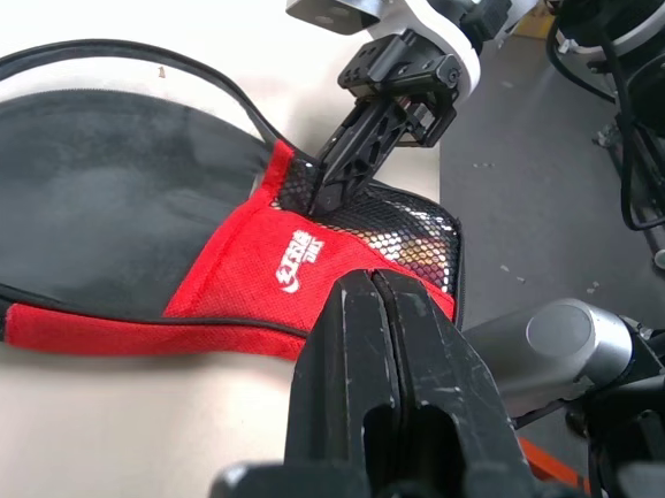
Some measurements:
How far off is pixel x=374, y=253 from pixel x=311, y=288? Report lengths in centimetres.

4.2

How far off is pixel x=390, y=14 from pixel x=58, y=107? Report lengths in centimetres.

18.0

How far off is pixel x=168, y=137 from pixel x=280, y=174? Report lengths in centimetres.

6.5

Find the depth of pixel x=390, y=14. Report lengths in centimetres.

23.1

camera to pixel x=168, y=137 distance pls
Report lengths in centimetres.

25.0

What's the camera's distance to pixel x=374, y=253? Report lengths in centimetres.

23.6

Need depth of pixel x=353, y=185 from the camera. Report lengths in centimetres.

24.8

